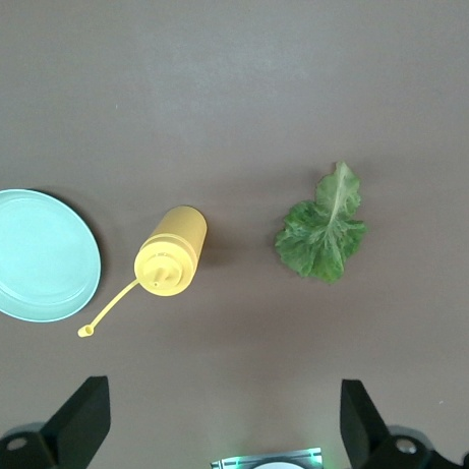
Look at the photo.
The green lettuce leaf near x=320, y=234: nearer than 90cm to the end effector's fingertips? yes
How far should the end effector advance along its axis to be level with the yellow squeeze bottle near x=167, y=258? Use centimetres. 23.7cm
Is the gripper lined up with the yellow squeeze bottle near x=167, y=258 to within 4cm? no
